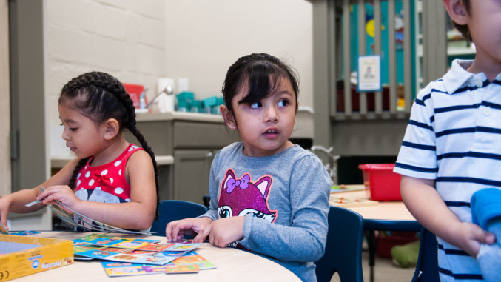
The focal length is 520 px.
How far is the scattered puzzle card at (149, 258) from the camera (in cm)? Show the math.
Endpoints: (104, 259), (184, 253)
Actual size ≈ 12.9 cm
Apparent size = sqrt((184 - 104)^2 + (259 - 253)^2) = 80 px
Depth = focal length * actual size / apparent size = 520 * 12.9 / 80 = 83.8 cm
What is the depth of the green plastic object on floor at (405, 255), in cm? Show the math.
Endpoints: (390, 252), (419, 252)
Actual size ≈ 17.7 cm
Apparent size = 419 - 390 = 29 px
Depth = focal length * actual size / apparent size = 520 * 17.7 / 29 = 317.4 cm
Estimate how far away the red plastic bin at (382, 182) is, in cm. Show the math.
Endpoints: (363, 182), (400, 182)
Actual size ≈ 12.0 cm
Apparent size = 400 - 363 = 37 px
Depth = focal length * actual size / apparent size = 520 * 12.0 / 37 = 168.6 cm
